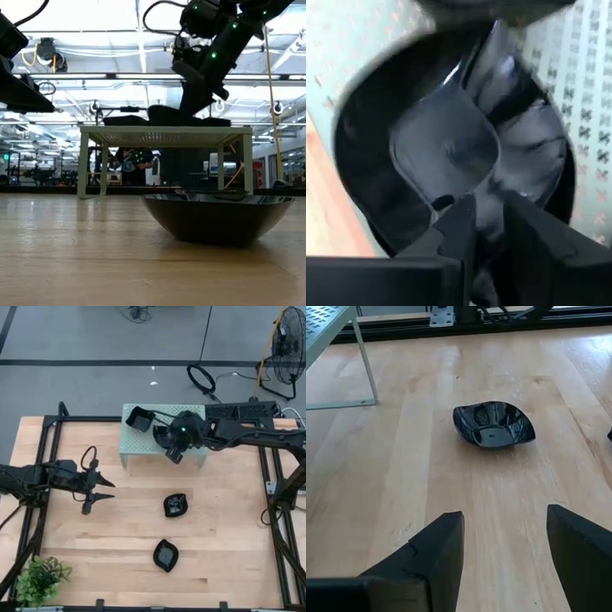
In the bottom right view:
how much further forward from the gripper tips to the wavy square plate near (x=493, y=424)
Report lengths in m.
approximately 0.245 m
